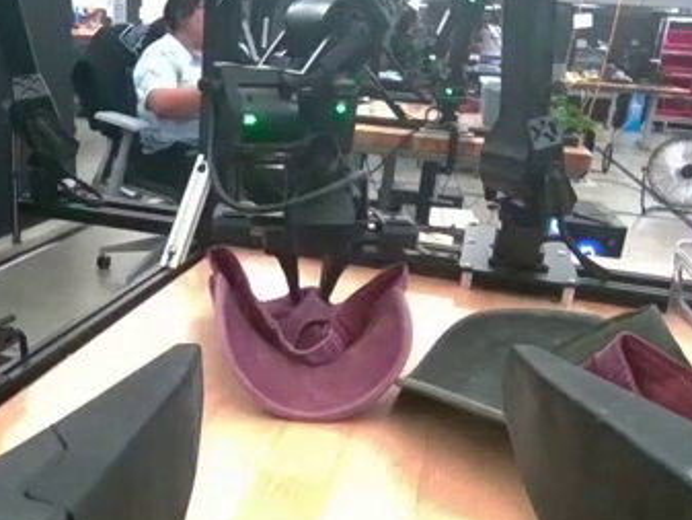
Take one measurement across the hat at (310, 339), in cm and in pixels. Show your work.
True span: about 13.9 cm
Edges: (221, 330), (409, 349)
Span in the image = sqrt((409 - 221)^2 + (349 - 330)^2) = 189 px
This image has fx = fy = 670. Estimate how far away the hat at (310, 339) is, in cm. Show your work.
Depth = focal length * true span / span in the image = 670 * 13.9 / 189 = 49.3 cm
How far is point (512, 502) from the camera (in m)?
0.398
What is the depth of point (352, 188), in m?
0.557
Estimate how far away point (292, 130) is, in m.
0.528
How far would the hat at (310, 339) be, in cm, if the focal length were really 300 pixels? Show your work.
Depth = focal length * true span / span in the image = 300 * 13.9 / 189 = 22.1 cm
